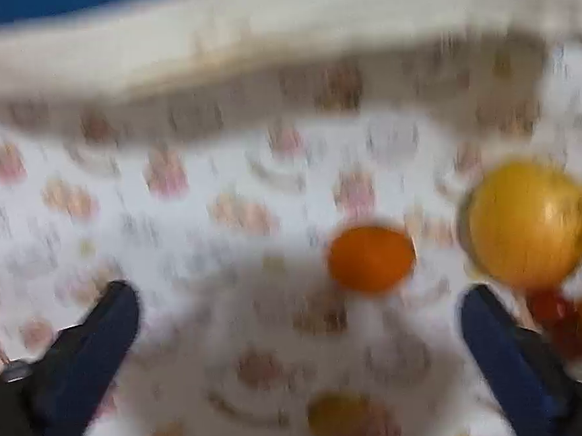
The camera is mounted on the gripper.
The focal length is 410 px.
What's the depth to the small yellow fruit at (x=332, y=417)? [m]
Approx. 0.145 metres.
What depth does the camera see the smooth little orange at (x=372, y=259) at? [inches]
Approx. 8.3 inches.
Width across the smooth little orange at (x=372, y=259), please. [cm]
Approx. 5.1 centimetres.
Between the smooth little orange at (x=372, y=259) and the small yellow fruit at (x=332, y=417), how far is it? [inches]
Approx. 3.5 inches.
